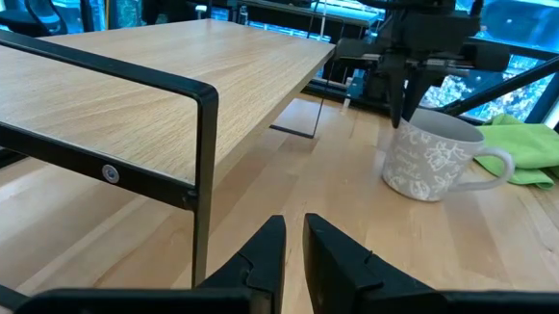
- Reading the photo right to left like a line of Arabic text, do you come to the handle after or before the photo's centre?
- before
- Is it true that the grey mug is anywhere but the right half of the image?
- no
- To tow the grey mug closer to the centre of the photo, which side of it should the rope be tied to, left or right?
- left
